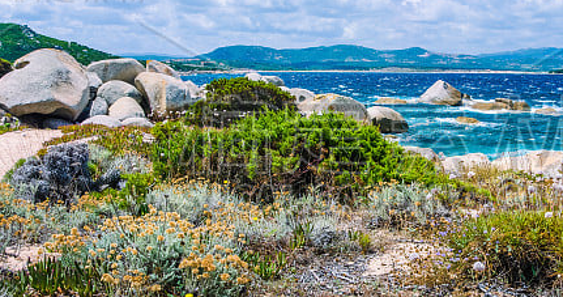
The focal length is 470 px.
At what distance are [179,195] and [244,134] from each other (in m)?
2.15

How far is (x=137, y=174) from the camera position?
775cm

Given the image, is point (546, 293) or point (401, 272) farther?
point (401, 272)

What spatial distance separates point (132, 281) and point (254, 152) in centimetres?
413

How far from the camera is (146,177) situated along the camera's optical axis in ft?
25.0

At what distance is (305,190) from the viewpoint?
7.50 metres

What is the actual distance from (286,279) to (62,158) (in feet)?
15.5

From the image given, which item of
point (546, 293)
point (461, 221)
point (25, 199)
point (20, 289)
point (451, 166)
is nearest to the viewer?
point (546, 293)

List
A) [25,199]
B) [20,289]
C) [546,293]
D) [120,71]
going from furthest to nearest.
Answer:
[120,71], [25,199], [20,289], [546,293]

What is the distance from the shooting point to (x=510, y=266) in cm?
411

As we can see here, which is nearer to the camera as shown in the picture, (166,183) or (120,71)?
(166,183)

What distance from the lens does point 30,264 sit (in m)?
4.70

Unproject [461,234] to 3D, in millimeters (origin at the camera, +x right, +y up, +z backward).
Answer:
(1897, -911, -4707)

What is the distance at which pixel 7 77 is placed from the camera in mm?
19689

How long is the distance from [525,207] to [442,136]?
21727 mm

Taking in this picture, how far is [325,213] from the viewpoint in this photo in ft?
20.7

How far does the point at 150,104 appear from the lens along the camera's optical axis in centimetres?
2162

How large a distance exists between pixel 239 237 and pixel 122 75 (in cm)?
2063

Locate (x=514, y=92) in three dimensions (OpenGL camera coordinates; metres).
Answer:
(31.61, 7.70, -59.84)

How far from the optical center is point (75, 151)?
26.0ft

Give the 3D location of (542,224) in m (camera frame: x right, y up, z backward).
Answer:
(2.48, -0.72, -4.11)

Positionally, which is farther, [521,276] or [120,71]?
[120,71]

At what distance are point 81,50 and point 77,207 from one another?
181 feet
